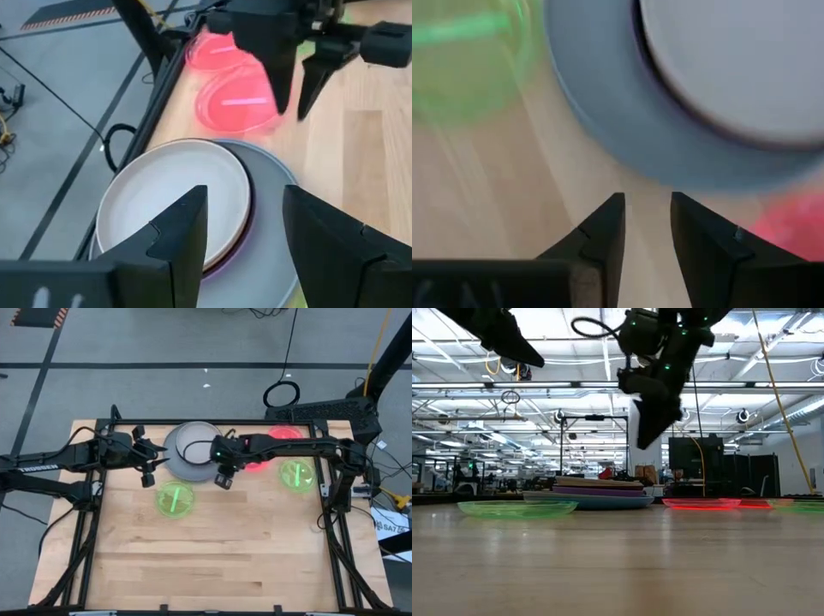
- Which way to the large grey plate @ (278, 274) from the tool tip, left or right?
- Right.
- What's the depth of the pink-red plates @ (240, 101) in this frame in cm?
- 50.0 centimetres.
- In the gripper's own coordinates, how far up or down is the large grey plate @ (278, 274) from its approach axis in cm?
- Down by 16.8 centimetres.
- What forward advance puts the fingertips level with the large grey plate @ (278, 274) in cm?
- 15.0 centimetres.
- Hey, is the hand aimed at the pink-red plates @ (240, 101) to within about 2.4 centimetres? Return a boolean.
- False
